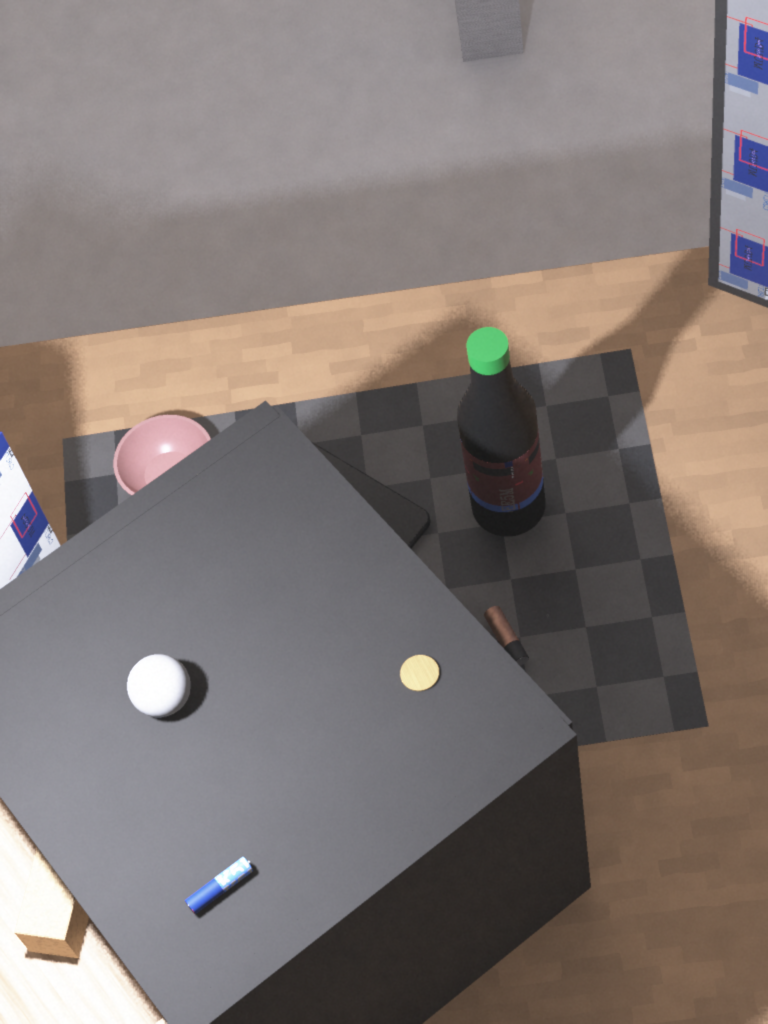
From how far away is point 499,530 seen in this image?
1715 mm

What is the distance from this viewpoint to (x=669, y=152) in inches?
117.79

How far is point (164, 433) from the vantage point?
1791 millimetres

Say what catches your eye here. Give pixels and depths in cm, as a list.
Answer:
- battery (219, 885): 129.8 cm
- coin (419, 673): 136.1 cm

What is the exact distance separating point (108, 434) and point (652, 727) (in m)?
0.527

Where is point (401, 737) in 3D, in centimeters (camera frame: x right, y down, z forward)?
(1.1, 14.1, 134.3)

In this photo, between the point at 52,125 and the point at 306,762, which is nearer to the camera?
the point at 306,762

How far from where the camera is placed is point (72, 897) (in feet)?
4.623

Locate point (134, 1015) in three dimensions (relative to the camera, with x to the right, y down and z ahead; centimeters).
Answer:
(-16.3, 33.0, 140.6)

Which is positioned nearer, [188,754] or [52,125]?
[188,754]

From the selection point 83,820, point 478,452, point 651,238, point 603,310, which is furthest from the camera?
point 651,238

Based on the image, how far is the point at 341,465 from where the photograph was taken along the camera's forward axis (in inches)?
69.41

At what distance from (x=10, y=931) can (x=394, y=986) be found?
0.261 meters

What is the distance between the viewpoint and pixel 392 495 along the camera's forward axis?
174.3 cm

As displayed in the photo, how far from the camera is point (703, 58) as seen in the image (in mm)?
3068

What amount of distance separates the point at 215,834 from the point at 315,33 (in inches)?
81.13

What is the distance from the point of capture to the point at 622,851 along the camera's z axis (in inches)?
62.24

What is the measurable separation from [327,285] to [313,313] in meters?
1.104
